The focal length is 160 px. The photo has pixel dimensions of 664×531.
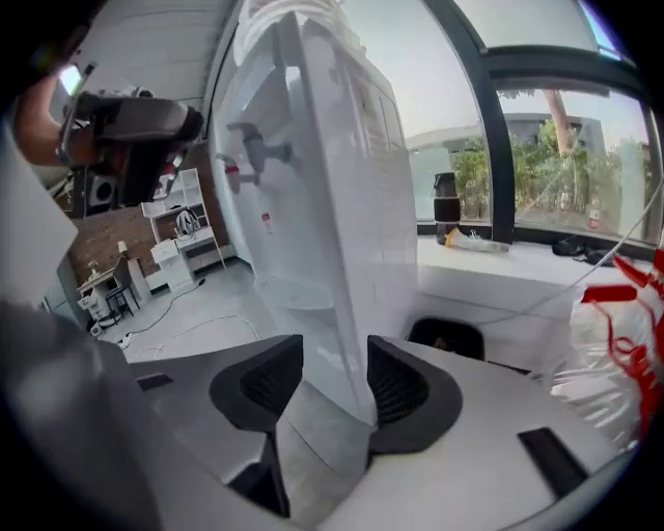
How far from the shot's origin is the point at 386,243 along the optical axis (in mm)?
228

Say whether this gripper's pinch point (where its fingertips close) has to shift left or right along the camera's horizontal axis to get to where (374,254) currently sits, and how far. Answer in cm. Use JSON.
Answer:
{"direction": "right", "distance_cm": 6.3}

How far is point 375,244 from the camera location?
0.203 metres

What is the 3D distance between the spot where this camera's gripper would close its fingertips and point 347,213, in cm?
11.6

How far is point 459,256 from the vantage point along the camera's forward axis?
38.6 cm

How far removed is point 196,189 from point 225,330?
2630 mm

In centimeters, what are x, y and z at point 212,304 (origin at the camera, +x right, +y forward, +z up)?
(-112.3, 123.8, -40.9)

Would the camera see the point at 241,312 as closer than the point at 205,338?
No

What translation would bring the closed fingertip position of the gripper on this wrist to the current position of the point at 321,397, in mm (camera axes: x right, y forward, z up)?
(-28, 314, -399)

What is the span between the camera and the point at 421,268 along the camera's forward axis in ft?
1.291

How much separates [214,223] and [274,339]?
3.212 meters

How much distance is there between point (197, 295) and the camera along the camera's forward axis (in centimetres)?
149.6

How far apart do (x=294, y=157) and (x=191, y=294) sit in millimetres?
2279

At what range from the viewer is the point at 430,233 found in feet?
1.926

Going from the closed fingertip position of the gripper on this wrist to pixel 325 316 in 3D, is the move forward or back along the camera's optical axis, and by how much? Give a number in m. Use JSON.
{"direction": "forward", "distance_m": 0.109}

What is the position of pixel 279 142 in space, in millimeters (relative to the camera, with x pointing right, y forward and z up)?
(-68, 170, 154)

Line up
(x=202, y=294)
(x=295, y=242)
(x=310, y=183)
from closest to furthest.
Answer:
(x=310, y=183)
(x=295, y=242)
(x=202, y=294)

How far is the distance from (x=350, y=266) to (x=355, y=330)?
0.291 feet

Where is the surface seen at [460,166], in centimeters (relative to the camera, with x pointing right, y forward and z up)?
(52.1, 47.3, 38.4)

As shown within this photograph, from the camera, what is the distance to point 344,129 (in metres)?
0.138

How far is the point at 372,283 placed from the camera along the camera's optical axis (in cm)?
21.0

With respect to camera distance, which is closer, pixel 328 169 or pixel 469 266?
pixel 328 169

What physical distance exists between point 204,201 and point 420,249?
3.223 m

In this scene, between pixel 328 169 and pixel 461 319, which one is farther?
pixel 461 319

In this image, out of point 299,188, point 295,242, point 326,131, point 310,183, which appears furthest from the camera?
point 295,242

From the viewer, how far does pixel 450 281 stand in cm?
35.0

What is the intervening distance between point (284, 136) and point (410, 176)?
273 mm
